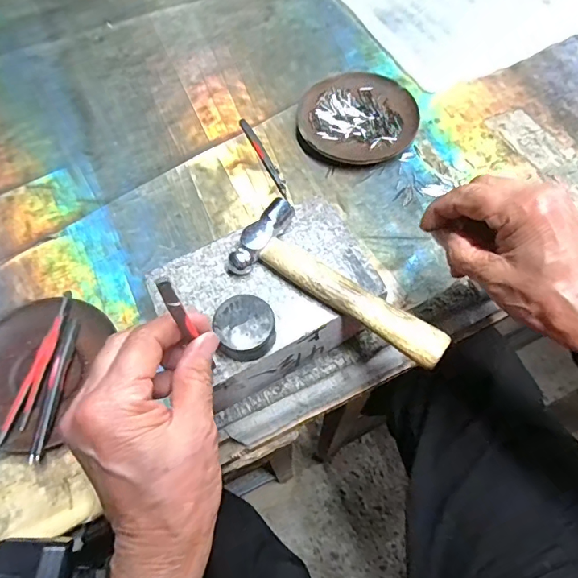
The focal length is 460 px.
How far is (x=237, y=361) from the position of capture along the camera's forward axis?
0.950 feet

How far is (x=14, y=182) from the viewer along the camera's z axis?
1.436 ft

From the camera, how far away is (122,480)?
195mm

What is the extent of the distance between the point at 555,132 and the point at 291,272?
1.085 feet

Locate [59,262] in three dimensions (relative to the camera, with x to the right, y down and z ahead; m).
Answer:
(-0.198, -0.023, 0.395)

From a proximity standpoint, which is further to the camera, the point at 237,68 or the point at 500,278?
the point at 237,68

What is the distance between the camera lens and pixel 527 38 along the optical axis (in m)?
0.52

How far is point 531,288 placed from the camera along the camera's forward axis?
0.802ft

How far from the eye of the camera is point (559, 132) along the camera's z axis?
0.45 m

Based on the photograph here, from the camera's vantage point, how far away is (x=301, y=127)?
1.465 feet

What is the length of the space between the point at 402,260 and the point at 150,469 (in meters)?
0.27

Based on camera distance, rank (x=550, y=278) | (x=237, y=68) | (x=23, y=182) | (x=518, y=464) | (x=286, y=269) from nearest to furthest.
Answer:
1. (x=550, y=278)
2. (x=286, y=269)
3. (x=518, y=464)
4. (x=23, y=182)
5. (x=237, y=68)

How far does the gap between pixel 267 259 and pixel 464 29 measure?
1.321ft

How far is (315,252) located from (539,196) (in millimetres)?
143

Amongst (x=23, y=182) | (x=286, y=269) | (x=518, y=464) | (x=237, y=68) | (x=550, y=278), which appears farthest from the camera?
(x=237, y=68)

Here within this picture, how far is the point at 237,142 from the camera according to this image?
17.51 inches

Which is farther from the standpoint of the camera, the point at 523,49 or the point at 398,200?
the point at 523,49

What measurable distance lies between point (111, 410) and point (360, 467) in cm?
72.0

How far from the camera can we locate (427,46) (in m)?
0.51

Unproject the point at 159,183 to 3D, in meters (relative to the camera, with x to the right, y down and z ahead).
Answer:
(-0.122, -0.100, 0.433)

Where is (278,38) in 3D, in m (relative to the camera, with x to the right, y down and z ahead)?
(-0.011, -0.286, 0.523)

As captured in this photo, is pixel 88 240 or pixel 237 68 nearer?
pixel 88 240

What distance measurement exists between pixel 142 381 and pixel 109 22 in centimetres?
51.2
